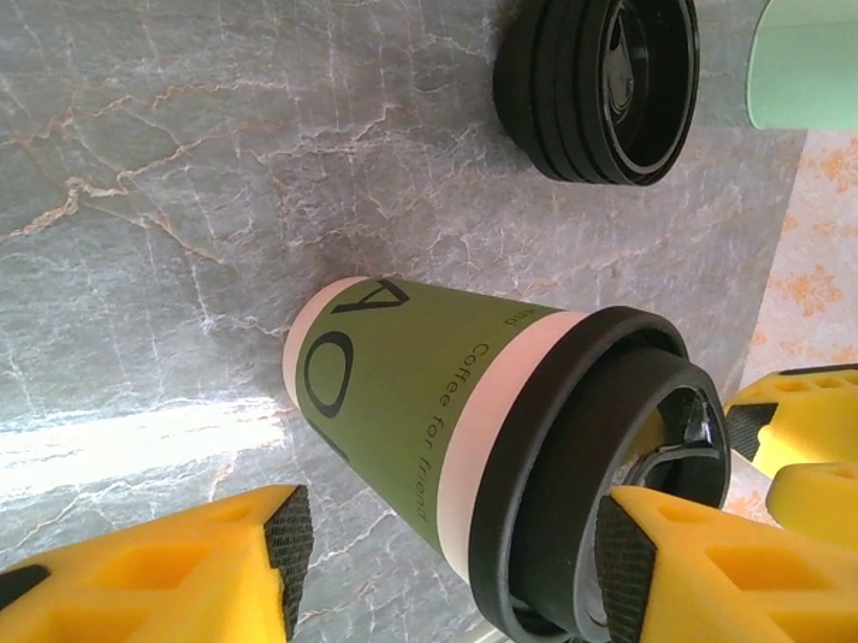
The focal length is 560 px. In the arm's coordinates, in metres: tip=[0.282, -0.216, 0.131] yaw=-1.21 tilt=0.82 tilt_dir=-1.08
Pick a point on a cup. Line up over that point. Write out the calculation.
Cup: pixel (492, 415)
Going straight down, the gripper lands at: (174, 329)
Error right in the image ≈ 0.028 m
Error up in the image ≈ -0.001 m
Image right, in the arm's axes = (cos(yaw), sin(yaw)) = (cos(-1.21), sin(-1.21)) = (0.353, -0.936)
Image up, in the arm's axes = (-sin(yaw), cos(yaw)) = (0.936, 0.353)
Move = error right × image right + error up × image up = 0.028 × (0.353, -0.936) + (-0.001) × (0.936, 0.353) = (0.009, -0.027) m
New position = tip + move = (0.282, -0.216) + (0.009, -0.027) = (0.291, -0.243) m
Length of the move = √(0.009² + (-0.027)²) = 0.028 m
Lined up already (within 0.02 m)? 0.028 ≥ 0.02, so no
